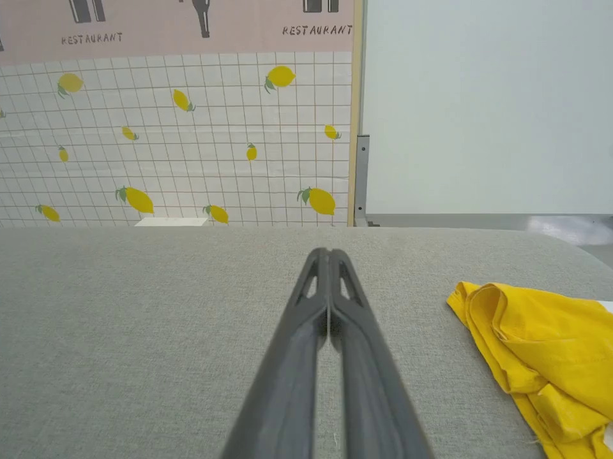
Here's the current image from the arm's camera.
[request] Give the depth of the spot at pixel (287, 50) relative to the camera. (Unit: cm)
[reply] 80.3 cm.
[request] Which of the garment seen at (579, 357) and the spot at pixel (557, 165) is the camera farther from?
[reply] The spot at pixel (557, 165).
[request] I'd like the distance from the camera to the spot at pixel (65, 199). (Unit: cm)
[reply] 105.5 cm.
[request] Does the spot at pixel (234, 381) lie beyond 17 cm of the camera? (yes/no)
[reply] Yes.
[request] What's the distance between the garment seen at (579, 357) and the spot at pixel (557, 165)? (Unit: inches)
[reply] 44.6 in.
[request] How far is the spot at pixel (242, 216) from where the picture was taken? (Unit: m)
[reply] 1.032 m.
